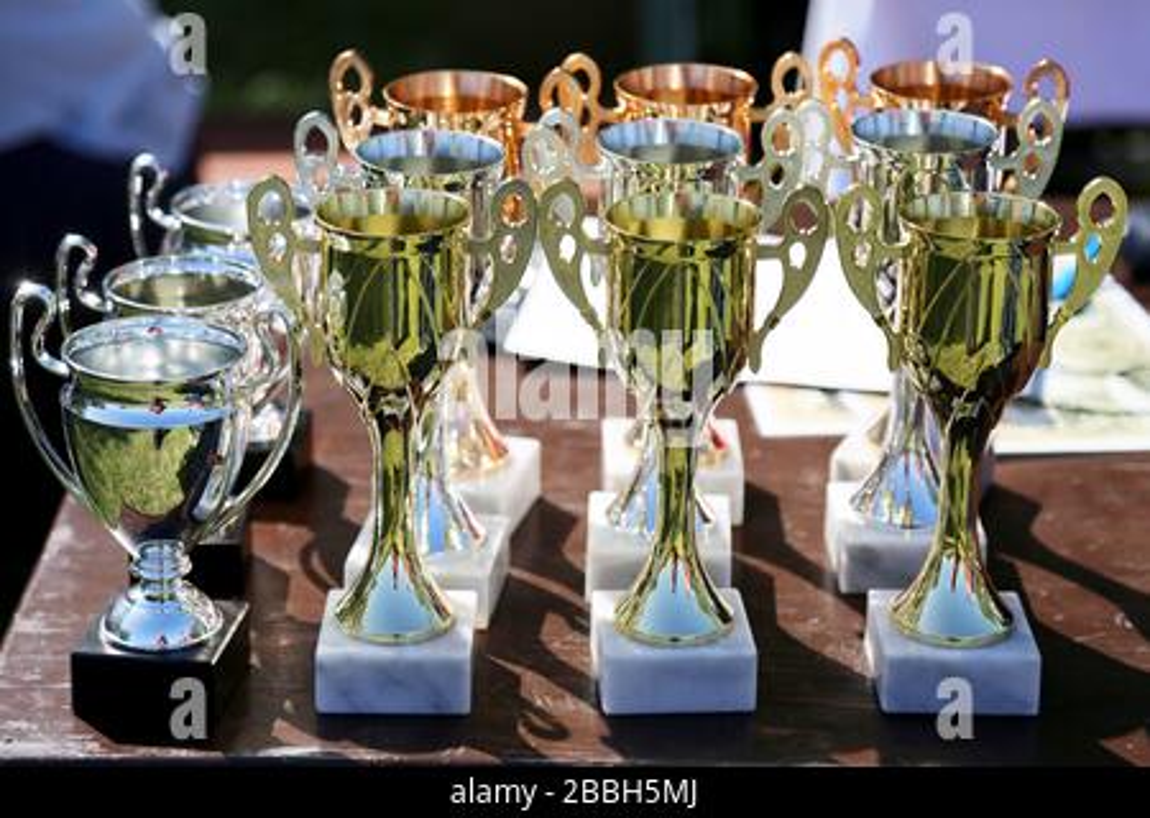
The trophy stem located at (392, 543) and the trophy handle located at (284, 428) are 6 centimetres apart.
Between pixel (93, 361) and pixel (205, 216), the distance is 22 centimetres.
The camera sees the trophy stem located at (392, 543) at a depth of 134 centimetres.
From pixel (548, 604) to pixel (606, 640) it is 9 centimetres.
Measured from the camera, the trophy handle located at (284, 428) is 135 centimetres away.
For pixel (93, 361) versus pixel (205, 216), closer to the camera is pixel (93, 361).
Along the camera's viewing axis, pixel (606, 640) is 133 centimetres out.
